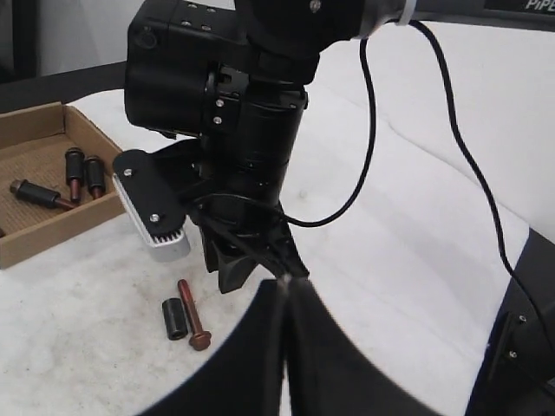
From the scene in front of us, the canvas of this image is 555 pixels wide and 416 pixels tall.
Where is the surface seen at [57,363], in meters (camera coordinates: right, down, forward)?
(-0.174, 0.137, 0.341)

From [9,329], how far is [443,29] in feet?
2.27

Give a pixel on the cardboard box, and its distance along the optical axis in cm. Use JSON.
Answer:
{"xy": [44, 235], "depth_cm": 39.3}

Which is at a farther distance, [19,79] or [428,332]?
[19,79]

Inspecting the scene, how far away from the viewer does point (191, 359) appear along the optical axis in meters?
0.38

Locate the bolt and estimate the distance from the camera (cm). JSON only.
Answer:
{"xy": [192, 314], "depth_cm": 39.9}

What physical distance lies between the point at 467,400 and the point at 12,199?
1.662 feet

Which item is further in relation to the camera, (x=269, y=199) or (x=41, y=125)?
(x=41, y=125)

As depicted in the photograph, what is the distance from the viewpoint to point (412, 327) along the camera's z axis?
49.2cm

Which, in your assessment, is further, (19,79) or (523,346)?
(19,79)

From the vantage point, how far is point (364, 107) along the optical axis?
0.84 meters

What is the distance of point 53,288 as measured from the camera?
38.5 centimetres

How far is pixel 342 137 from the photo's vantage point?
75.6 centimetres

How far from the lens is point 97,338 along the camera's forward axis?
36.5 centimetres

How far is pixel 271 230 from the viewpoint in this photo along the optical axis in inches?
11.93

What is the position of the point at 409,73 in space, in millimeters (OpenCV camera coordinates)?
(229, -203, 751)

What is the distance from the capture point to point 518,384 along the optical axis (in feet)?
1.58

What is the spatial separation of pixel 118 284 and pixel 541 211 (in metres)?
0.67

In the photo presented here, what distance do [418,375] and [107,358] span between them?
0.30 meters
